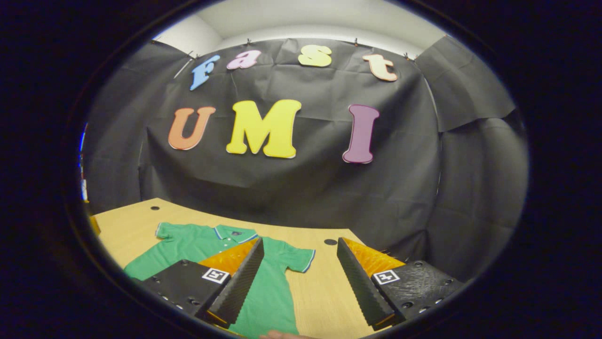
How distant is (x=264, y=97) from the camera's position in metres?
0.650

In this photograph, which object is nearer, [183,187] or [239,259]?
[239,259]

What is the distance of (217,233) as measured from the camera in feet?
1.504

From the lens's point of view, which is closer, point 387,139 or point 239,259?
point 239,259

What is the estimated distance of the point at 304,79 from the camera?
637 mm

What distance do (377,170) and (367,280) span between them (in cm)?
66.0

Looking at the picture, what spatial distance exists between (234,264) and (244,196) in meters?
0.644

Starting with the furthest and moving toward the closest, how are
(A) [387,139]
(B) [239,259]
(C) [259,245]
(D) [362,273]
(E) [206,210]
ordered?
(E) [206,210], (A) [387,139], (C) [259,245], (B) [239,259], (D) [362,273]

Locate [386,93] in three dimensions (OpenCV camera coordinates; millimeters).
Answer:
(438, -477, 596)

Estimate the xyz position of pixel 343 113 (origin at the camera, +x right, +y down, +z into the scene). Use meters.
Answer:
(0.181, -0.309, 0.615)

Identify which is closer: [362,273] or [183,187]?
[362,273]

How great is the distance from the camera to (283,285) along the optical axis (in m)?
0.276

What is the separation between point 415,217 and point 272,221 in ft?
2.417

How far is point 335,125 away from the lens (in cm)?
61.7

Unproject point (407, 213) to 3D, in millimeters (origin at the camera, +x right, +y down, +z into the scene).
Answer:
(523, 219, 594)

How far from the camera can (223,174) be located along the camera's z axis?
2.183ft

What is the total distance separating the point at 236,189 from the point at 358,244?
666mm

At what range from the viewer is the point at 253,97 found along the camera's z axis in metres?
0.657

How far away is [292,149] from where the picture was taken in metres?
0.645

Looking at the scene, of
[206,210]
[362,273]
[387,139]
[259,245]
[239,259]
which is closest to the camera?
[362,273]

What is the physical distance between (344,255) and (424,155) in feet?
2.559

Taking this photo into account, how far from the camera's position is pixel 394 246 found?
1.939 feet

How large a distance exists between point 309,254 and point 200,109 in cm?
99.2
